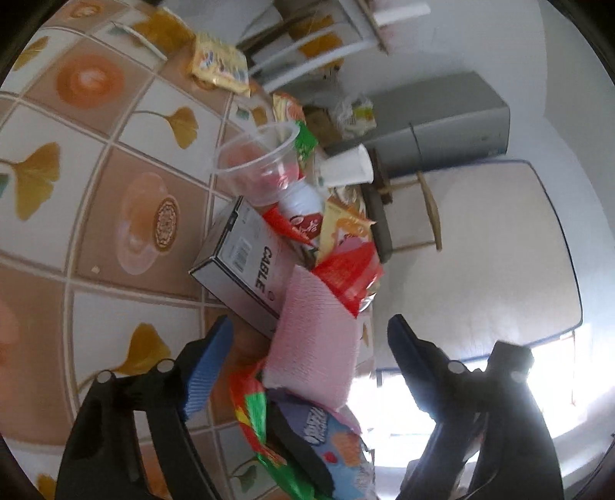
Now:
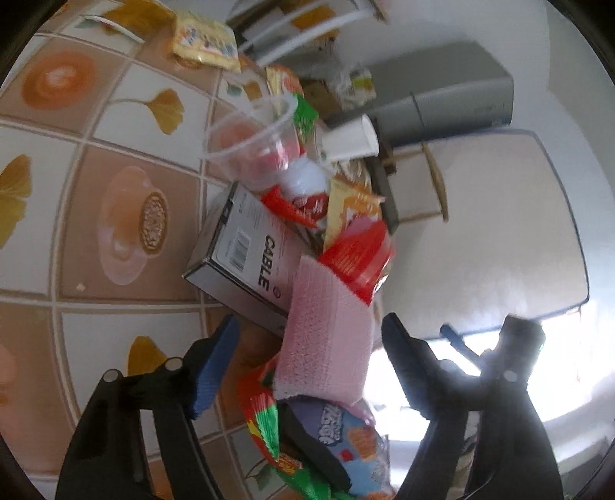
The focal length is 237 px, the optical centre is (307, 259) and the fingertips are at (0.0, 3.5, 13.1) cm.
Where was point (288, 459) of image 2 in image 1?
[274, 454]
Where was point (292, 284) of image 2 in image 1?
[285, 289]
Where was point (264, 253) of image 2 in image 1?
[262, 261]
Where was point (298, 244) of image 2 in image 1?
[293, 257]
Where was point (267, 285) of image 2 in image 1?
[263, 289]
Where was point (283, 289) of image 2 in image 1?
[277, 294]
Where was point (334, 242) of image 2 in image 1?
[325, 258]
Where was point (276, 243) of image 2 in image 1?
[273, 254]
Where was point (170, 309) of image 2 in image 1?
[174, 302]
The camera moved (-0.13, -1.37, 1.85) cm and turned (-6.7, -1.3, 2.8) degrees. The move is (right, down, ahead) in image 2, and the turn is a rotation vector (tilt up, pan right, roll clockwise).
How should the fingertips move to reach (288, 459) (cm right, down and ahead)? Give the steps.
In image 1: (274, 454)
Lens distortion: too large to triangulate
Depth ≈ 11.4 cm
Right of the camera ≈ -1.3 cm
Down from the camera ≈ 13.2 cm
Offset = (right, down, depth) − fingertips = (-1.3, 13.2, 11.4) − (0.0, 3.5, 13.1) = (-1.3, 9.7, -1.7) cm
Between the fingers? no
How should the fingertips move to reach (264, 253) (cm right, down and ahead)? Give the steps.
In image 1: (262, 261)
Lens distortion: small
With the camera's turn undone = (262, 261) rotated by (6.7, 1.3, -2.8) degrees = (267, 235)
Shift in y = 235 − 253 = -18 px
Pixels from centre = 235 − 259 = -24 px
Depth = (focal length × move down − pixels from centre × move ahead) / shift = (237 × (-1.37) − (-24) × 1.85) / (-18) = (-324.69 − (-44.4)) / (-18) = -280.29 / (-18) = 15.6 cm
Right of the camera = (x − centre x) × depth / focal length = (264 − 307) × 15.6 / 237 = -2.8 cm
Down from the camera = (y − centre y) × depth / focal length = (253 − 259) × 15.6 / 237 = -0.4 cm
Offset = (right, down, depth) − fingertips = (-2.8, -0.4, 15.6) − (0.0, 3.5, 13.1) = (-2.8, -3.9, 2.5) cm
Between the fingers? no
